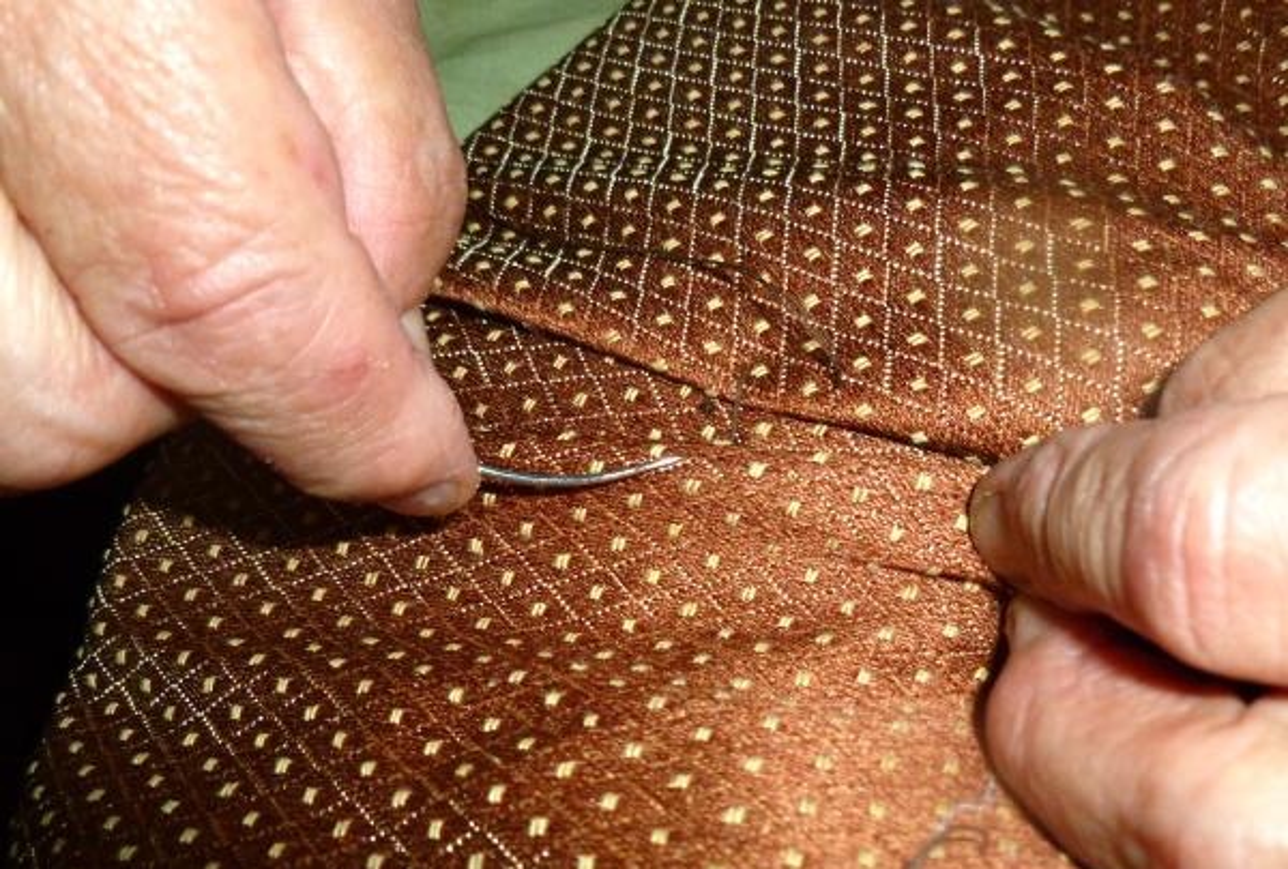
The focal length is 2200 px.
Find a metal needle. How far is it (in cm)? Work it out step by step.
Location: (572, 479)
Opposite edges: (484, 481), (683, 460)
Apparent size = √((683 − 484)² + (481 − 460)²) = 200 px
Real size ≈ 1.8 cm
Distance = focal length × real size / apparent size = 2200 × 1.8 / 200 = 19.8 cm
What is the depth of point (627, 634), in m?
0.188
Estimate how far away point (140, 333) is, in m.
0.164
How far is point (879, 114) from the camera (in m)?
0.213
